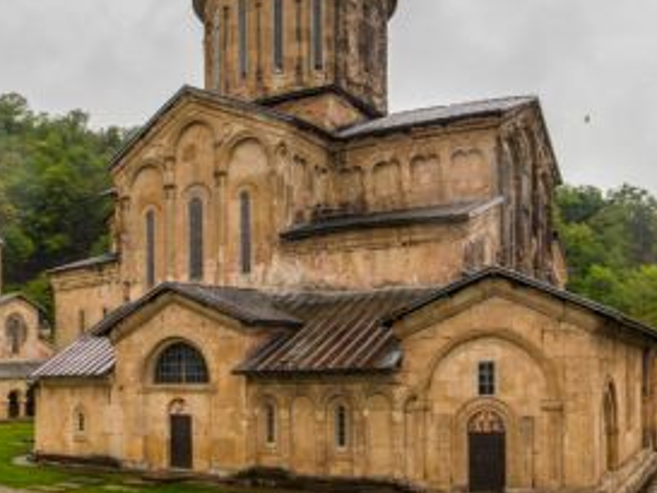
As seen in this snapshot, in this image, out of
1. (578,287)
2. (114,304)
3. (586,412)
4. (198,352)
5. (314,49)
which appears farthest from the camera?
(578,287)

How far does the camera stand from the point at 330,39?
28.1 metres

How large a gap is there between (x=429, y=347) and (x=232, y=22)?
41.8ft

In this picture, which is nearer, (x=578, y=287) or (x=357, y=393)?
(x=357, y=393)

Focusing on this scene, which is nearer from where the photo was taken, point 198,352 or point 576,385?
point 576,385

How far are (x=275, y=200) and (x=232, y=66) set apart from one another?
17.7ft

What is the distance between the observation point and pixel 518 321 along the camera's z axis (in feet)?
64.4

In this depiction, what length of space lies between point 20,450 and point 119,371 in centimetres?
719

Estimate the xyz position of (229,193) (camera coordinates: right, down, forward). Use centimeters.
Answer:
(-248, -134, 2613)

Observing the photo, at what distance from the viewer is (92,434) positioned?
25052mm

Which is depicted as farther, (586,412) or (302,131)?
(302,131)

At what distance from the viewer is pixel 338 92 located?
2758 centimetres

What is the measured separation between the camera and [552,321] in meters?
19.4

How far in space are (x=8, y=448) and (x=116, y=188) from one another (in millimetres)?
8113

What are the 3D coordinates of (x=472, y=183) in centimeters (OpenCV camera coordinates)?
(347, -153, 2517)

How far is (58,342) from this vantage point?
3653 cm

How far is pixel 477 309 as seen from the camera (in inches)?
783

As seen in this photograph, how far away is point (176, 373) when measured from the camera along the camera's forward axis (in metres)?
23.5

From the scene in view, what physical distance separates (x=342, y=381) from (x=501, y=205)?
6475mm

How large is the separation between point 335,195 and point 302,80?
3435 millimetres

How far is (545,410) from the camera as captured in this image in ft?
63.9

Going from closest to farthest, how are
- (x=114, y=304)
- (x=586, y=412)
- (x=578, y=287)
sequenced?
(x=586, y=412)
(x=114, y=304)
(x=578, y=287)

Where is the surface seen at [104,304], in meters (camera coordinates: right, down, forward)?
(-7.56, 1.91, 35.39)
